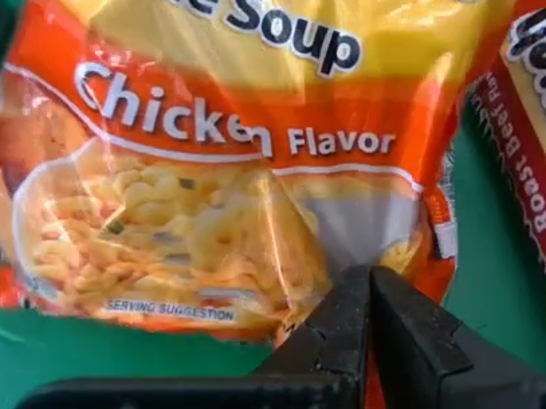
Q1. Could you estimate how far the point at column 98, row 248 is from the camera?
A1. 3.8 inches

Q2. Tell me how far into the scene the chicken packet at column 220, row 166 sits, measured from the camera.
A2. 3.8 inches

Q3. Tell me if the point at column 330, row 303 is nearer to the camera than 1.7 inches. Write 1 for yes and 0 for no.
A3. 0

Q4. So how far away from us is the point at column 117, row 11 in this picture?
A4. 3.5 inches

